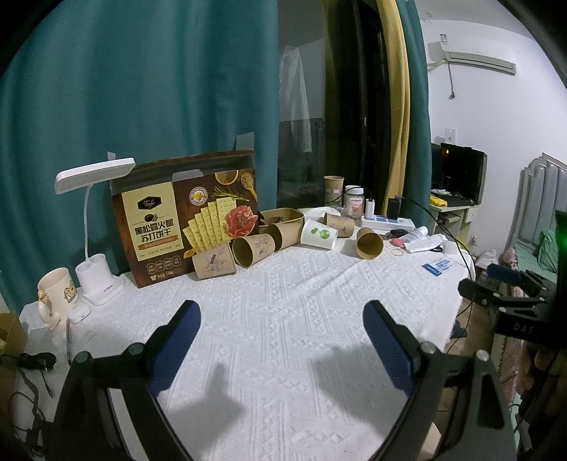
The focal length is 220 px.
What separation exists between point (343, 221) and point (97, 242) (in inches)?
26.98

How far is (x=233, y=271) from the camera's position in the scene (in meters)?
0.467

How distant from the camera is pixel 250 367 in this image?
263 millimetres

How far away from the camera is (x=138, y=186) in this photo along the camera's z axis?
1.161ft

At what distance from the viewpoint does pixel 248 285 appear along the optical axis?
441 millimetres

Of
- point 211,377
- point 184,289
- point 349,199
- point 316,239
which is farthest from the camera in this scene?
point 349,199

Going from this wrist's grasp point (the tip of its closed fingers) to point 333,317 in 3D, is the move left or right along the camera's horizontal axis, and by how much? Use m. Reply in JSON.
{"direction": "right", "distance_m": 0.090}

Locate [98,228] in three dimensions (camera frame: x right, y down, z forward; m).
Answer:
(-0.469, -0.033, 0.414)

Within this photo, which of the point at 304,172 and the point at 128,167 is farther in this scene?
the point at 304,172

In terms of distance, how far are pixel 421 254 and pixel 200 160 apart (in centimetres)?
60.6

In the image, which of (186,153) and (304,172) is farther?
(304,172)

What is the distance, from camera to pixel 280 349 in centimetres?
29.3

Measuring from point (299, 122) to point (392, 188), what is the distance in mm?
815

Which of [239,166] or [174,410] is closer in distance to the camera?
[174,410]

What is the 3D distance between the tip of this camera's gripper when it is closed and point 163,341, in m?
0.075

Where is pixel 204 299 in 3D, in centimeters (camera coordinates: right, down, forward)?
(-14.9, 11.3, 39.7)

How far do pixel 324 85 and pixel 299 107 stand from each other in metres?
0.252

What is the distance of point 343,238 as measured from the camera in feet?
2.061

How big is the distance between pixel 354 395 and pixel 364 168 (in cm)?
119.8

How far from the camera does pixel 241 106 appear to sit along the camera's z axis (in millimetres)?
499

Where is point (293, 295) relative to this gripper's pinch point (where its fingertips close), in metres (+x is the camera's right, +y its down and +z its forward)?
(0.024, 0.068, 0.281)

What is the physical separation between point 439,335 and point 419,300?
0.098 m

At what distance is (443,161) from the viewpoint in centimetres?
140.5

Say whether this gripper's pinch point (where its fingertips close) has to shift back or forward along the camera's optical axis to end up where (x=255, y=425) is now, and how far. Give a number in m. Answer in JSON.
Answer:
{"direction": "forward", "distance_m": 0.053}

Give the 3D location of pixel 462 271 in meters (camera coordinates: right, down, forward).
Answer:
(0.484, 0.079, 0.428)

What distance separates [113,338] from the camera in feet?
0.893

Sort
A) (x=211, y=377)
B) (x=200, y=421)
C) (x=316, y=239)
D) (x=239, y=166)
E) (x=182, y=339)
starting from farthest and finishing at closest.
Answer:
(x=316, y=239) > (x=239, y=166) > (x=211, y=377) > (x=200, y=421) > (x=182, y=339)
